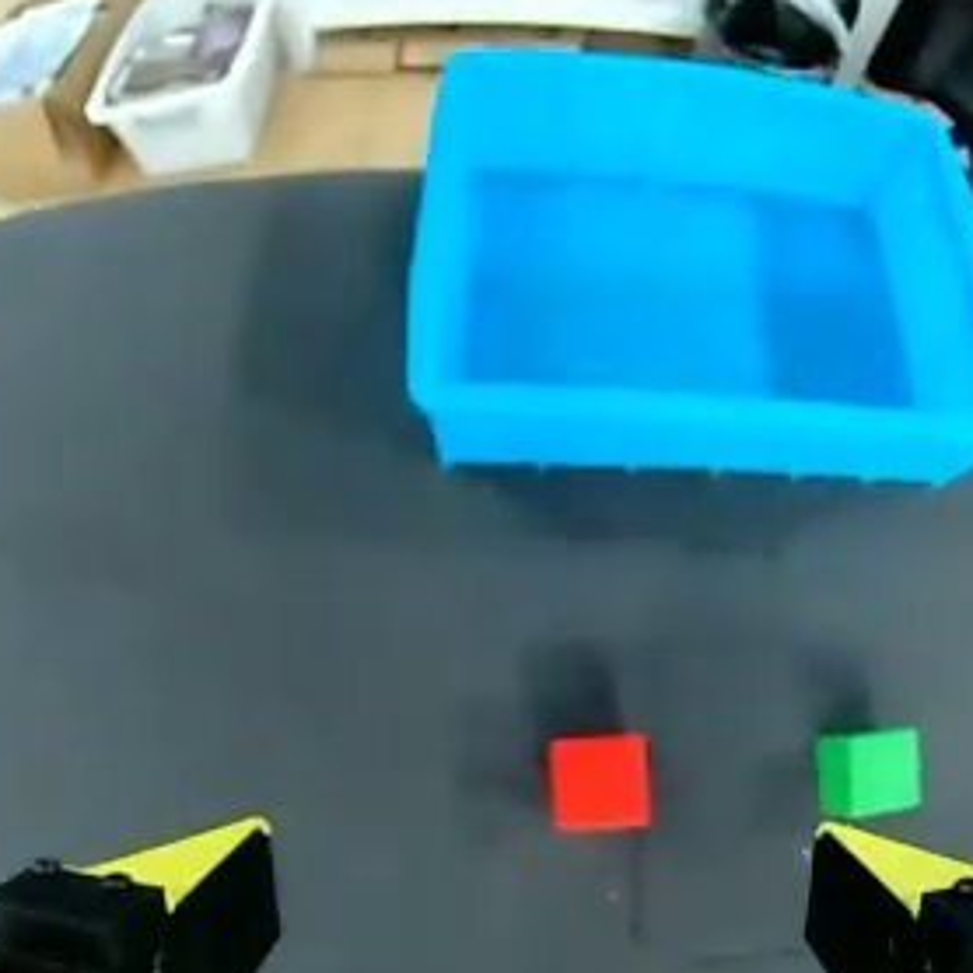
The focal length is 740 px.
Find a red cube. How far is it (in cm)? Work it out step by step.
Pixel: (600, 782)
Edges: (552, 787), (649, 780)
Apparent size = √((649 - 552)² + (787 - 780)²) = 97 px
Physical size ≈ 3.2 cm
Distance from the camera = focal length · physical size / apparent size = 740 · 3.2 / 97 = 24.4 cm
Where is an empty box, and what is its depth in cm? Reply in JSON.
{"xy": [712, 313], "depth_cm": 30.6}
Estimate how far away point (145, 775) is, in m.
0.246
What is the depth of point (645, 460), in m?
0.280
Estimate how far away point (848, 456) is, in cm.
26.7
